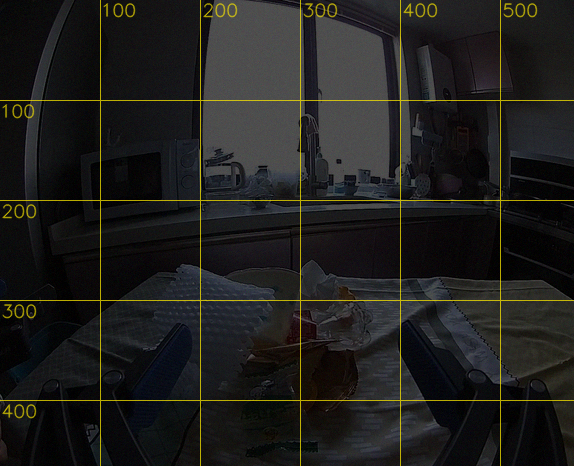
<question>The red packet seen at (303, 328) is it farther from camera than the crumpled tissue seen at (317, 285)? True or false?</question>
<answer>False.</answer>
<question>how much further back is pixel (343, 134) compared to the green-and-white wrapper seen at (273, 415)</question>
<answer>Roughly 56 inches.</answer>
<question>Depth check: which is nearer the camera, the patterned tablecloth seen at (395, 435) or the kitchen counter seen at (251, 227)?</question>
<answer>The patterned tablecloth.</answer>
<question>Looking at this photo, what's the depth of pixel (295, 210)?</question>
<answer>Roughly 32 inches.</answer>
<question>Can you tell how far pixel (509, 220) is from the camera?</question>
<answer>Roughly 44 inches.</answer>
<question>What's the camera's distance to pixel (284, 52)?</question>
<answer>Roughly 52 inches.</answer>
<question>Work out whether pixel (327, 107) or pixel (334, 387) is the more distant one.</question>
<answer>Pixel (327, 107).</answer>
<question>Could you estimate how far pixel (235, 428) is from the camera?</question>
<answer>Roughly 7 inches.</answer>
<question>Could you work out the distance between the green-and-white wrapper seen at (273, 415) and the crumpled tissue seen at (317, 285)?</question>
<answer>Roughly 7 inches.</answer>
